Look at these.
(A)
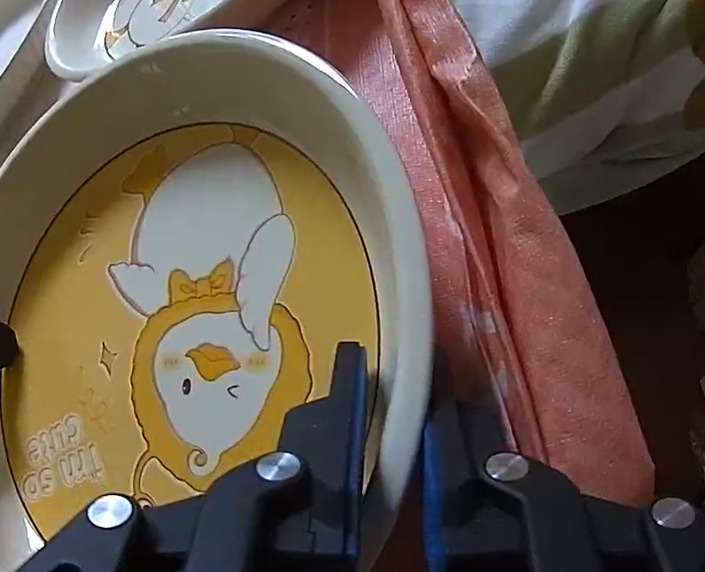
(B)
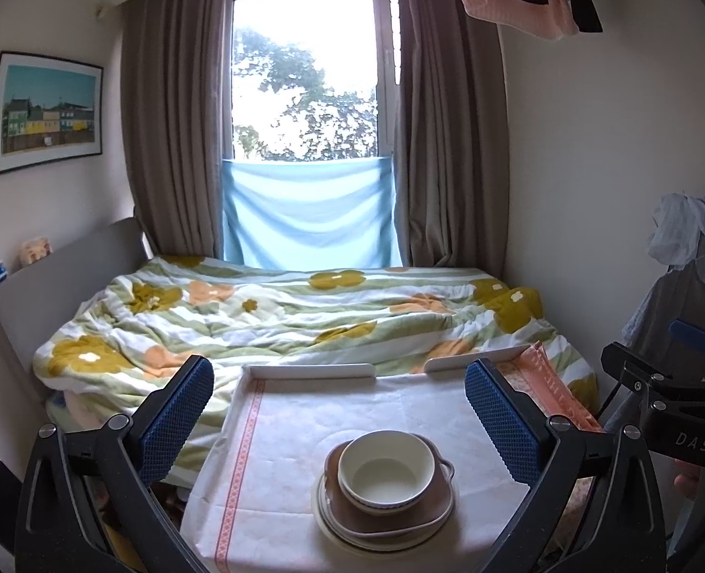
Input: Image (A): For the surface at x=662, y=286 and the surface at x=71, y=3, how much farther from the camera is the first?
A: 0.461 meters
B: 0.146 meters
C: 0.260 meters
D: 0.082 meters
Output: A
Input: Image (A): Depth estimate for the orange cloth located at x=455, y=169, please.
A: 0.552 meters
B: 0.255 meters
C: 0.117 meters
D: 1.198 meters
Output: C
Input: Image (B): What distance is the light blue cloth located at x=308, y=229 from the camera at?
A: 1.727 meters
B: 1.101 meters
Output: A
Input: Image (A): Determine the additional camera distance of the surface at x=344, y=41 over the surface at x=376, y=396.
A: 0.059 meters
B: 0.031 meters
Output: A
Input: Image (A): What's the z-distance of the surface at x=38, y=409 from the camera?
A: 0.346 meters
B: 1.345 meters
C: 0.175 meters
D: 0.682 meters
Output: C
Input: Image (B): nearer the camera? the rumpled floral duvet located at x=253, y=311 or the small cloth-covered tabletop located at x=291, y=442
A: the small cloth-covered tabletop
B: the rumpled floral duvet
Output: A
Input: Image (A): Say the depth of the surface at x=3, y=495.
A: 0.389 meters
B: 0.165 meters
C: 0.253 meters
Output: B
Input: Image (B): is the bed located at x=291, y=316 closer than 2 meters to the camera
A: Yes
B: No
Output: A
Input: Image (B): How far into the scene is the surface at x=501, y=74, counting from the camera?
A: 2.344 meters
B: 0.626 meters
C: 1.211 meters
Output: C
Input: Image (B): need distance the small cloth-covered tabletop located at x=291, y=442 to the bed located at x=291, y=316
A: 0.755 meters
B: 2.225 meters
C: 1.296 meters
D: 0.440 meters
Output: A
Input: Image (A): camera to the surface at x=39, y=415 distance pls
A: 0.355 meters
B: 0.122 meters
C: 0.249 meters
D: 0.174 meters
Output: D
